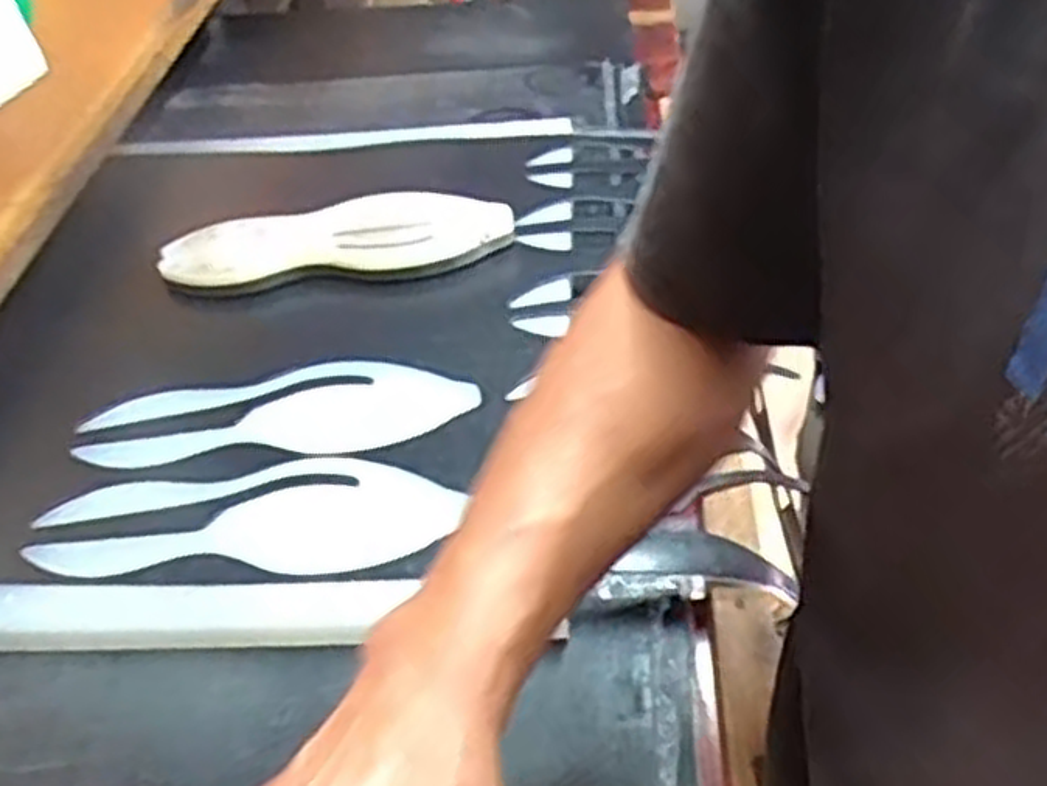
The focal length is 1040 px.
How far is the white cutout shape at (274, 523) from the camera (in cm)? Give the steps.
Edges: (33, 523), (460, 517)
True span ≈ 27.3 cm
Apparent span = sqrt((460 - 33)^2 + (523 - 517)^2) = 427 px
Depth = focal length * true span / apparent span = 1040 * 27.3 / 427 = 66.5 cm
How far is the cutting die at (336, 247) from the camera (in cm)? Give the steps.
Edges: (158, 256), (514, 224)
True span ≈ 29.9 cm
Apparent span = sqrt((514 - 158)^2 + (256 - 224)^2) = 357 px
Depth = focal length * true span / apparent span = 1040 * 29.9 / 357 = 87.1 cm
